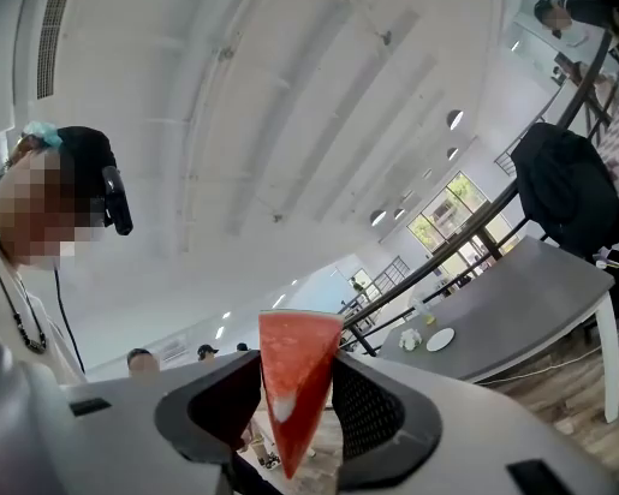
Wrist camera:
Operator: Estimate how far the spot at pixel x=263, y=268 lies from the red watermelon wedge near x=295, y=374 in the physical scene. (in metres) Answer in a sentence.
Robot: The Euclidean distance from the red watermelon wedge near x=295, y=374 to the spot at pixel x=263, y=268 measures 3.58 m.
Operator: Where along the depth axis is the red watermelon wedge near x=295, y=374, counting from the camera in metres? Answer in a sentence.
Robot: The z-distance from the camera to the red watermelon wedge near x=295, y=374 is 0.08 m.
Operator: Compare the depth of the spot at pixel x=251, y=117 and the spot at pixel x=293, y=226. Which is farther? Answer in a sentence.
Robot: Of the spot at pixel x=251, y=117 and the spot at pixel x=293, y=226, the camera is farther from the spot at pixel x=293, y=226.
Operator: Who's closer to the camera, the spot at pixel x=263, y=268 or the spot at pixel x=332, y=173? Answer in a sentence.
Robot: Comparing the spot at pixel x=263, y=268 and the spot at pixel x=332, y=173, the smaller distance from the camera belongs to the spot at pixel x=263, y=268.
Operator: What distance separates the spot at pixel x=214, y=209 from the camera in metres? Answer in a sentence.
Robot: The spot at pixel x=214, y=209 is at a depth of 2.76 m.
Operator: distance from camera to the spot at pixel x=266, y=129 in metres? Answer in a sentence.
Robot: Along the camera's viewing axis, the spot at pixel x=266, y=129 is 2.37 m out.
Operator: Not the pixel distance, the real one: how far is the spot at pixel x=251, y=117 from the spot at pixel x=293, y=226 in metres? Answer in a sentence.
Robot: Going straight from the spot at pixel x=251, y=117 to the spot at pixel x=293, y=226 covers 2.91 m.
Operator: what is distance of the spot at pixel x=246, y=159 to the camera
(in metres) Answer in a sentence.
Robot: Measured from the camera, the spot at pixel x=246, y=159 is 2.54 m away.
